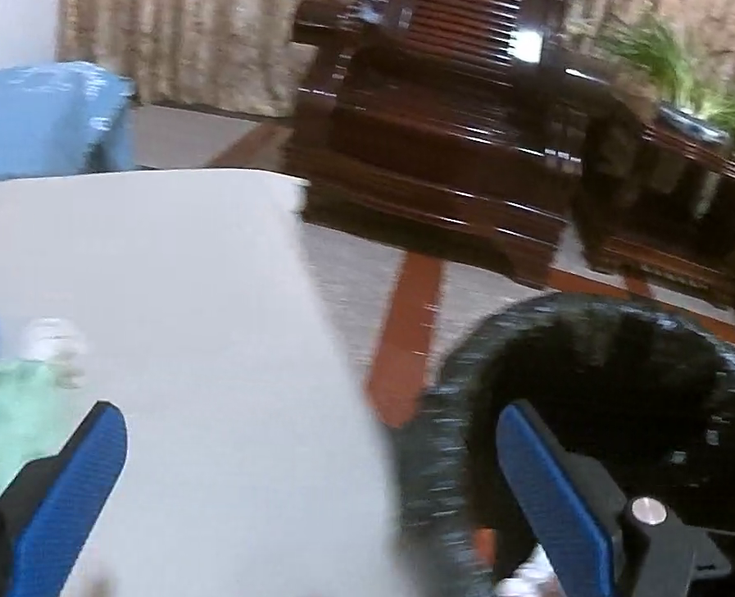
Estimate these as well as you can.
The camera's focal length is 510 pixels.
How much further from the camera does point x=672, y=317 appear to be than point x=180, y=507?
0.14 m.
Is point x=715, y=330 nearer the camera than point x=273, y=41, or is it the reverse?
Point x=715, y=330.
Now determine: point x=217, y=439 or point x=685, y=101, which is farther from the camera?
Point x=685, y=101.
